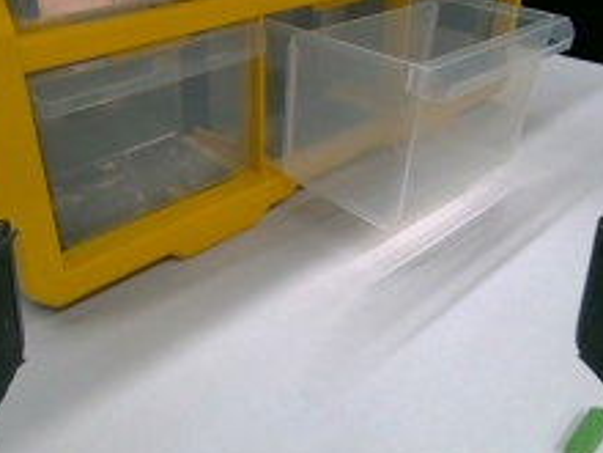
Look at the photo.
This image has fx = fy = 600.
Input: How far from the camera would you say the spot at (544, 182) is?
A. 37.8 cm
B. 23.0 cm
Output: A
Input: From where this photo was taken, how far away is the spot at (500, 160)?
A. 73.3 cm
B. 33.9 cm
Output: B
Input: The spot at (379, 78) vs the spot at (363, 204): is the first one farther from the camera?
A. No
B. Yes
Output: A
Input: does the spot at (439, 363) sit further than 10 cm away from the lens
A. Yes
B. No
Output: A
